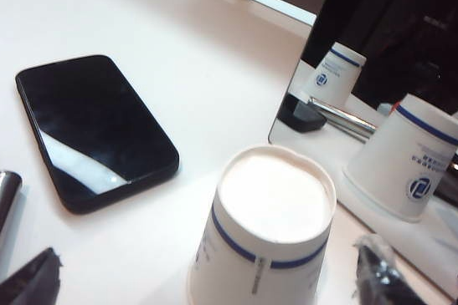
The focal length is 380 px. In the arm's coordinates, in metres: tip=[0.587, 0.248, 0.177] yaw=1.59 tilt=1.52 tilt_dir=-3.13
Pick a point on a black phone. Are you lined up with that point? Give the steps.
Black phone: pixel (95, 125)
Where the gripper would land if lowered vertically: below the image
Error right in the image ≈ -0.094 m
Error up in the image ≈ 0.166 m
Image right, in the arm's axes = (cos(yaw), sin(yaw)) = (cos(1.59), sin(1.59)) = (-0.019, 1.000)
Image up, in the arm's axes = (-sin(yaw), cos(yaw)) = (-1.000, -0.019)
Move = error right × image right + error up × image up = -0.094 × (-0.019, 1.000) + 0.166 × (-1.000, -0.019) = (-0.164, -0.097) m
New position = tip + move = (0.587, 0.248) + (-0.164, -0.097) = (0.423, 0.151) m
Length of the move = √((-0.164)² + (-0.097)²) = 0.191 m
Lined up (within 0.02 m)? 0.191 ≥ 0.02, so no
